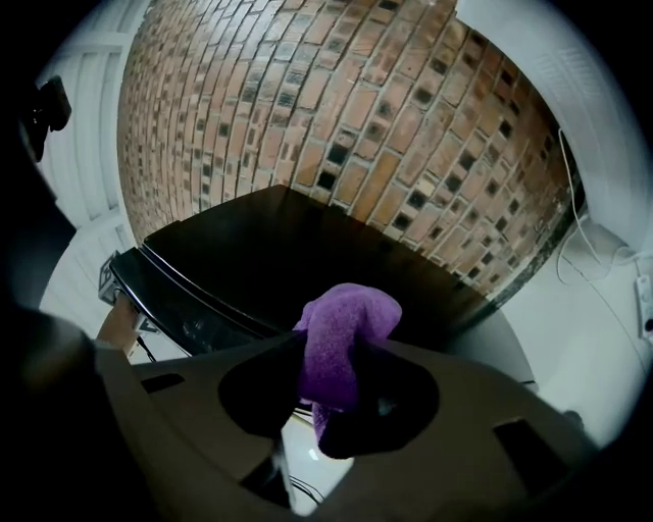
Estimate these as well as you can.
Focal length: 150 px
Estimate the true distance between point (443,155) and point (216,193).
A: 1097 mm
B: 466 mm
C: 715 mm
Answer:
C
Quick one: depth of point (421,126)?
A: 490 mm
B: 145 mm
C: 903 mm
D: 266 mm
Answer:
D
Is point (291,158) more in the foreground than point (399,233)?
A: Yes
B: No
Answer:
A
Using depth, how far is point (291,158) from point (297,160) in mm?
Answer:
18 mm
Estimate the distance from the camera to point (443,155).
A: 182 mm
B: 115 mm
C: 72 mm
D: 289 mm
Answer:
D
Report the depth value at point (297,160).
A: 184 mm
B: 371 mm
Answer:
B
